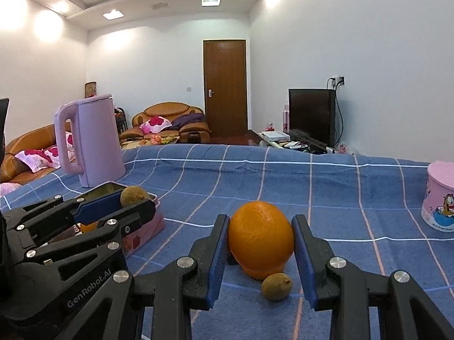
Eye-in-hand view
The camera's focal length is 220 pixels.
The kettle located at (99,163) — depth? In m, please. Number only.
0.422

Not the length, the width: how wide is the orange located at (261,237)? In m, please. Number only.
0.033

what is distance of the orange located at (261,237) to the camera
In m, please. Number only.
0.100

